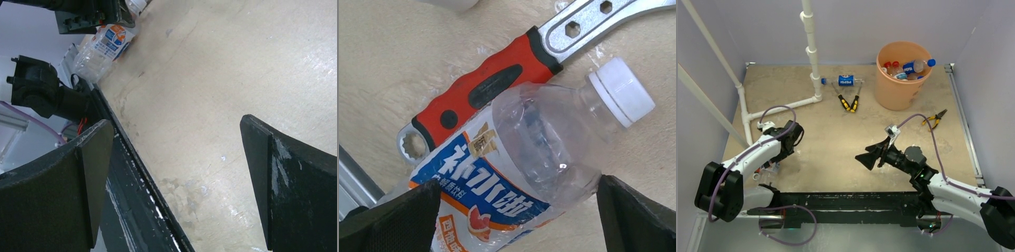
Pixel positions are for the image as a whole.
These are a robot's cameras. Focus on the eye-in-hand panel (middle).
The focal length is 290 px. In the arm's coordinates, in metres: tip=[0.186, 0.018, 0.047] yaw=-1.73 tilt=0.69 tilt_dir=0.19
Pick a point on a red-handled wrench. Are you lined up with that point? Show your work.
Red-handled wrench: pixel (519, 64)
Going straight down, the gripper lands at: (525, 180)
Gap right in the picture ≈ -0.012 m
Gap up in the picture ≈ 0.059 m
Picture right, in the arm's axes = (cos(yaw), sin(yaw)) = (cos(-1.73), sin(-1.73)) = (-0.159, -0.987)
Picture up, in the arm's axes = (-sin(yaw), cos(yaw)) = (0.987, -0.159)
Move = gap right · picture right + gap up · picture up = -0.012 · (-0.159, -0.987) + 0.059 · (0.987, -0.159) = (0.060, 0.002) m
New position = tip + move = (0.186, 0.018) + (0.060, 0.002) = (0.246, 0.020) m
Distance to move = √(0.060² + 0.002²) = 0.060 m
Lined up (within 0.02 m)? 0.060 ≥ 0.02, so no
